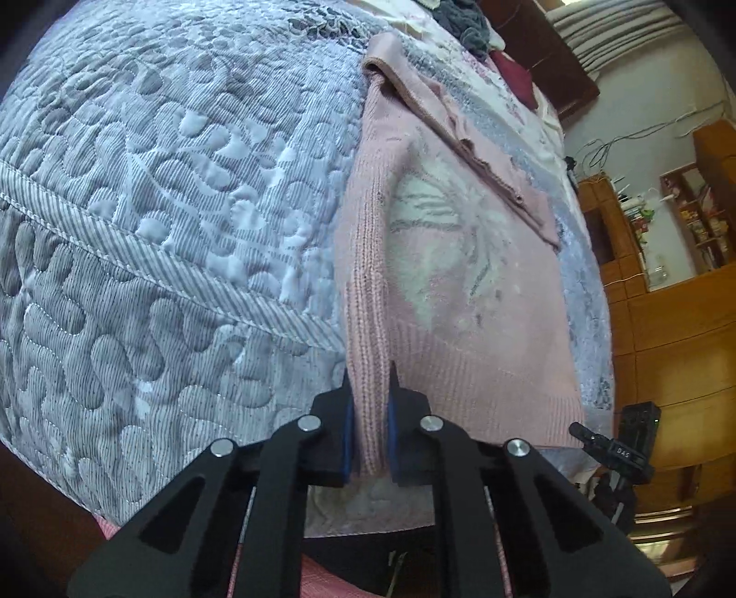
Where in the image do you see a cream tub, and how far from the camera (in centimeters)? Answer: Not in view.
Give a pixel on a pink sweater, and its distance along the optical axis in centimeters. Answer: <465, 276>, 24.2 centimetres
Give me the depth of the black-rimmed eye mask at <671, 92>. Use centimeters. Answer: Not in this picture.
